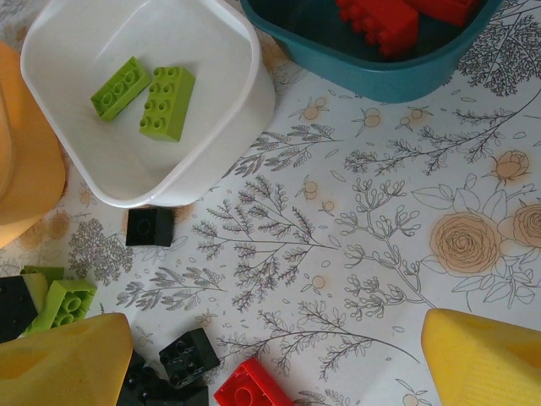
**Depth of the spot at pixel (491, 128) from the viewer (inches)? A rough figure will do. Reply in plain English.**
Looks like 8 inches.

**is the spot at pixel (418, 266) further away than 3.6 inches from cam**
Yes.

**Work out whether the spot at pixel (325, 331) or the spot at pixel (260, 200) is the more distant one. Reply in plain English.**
The spot at pixel (260, 200) is further away.

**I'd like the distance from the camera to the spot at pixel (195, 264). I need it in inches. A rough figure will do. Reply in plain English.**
The camera is 11 inches from the spot at pixel (195, 264).

